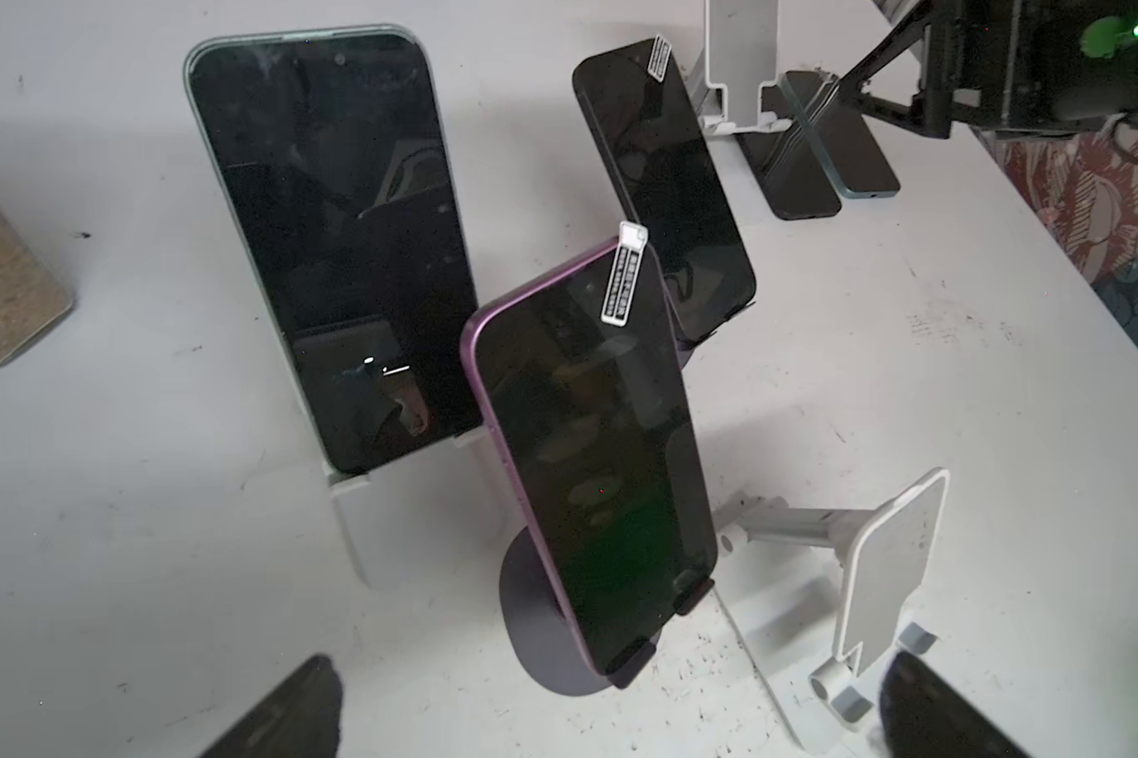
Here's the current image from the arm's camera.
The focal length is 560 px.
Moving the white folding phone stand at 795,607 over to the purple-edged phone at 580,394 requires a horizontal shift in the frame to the left.
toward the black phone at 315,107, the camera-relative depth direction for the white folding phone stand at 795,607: closer
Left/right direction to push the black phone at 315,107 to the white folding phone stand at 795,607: right.
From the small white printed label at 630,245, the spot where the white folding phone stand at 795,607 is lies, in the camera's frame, 3.8 inches right, 6.4 inches down and 5.3 inches forward.
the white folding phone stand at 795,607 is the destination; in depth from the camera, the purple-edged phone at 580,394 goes farther
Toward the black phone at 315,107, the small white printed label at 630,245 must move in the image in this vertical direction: up.
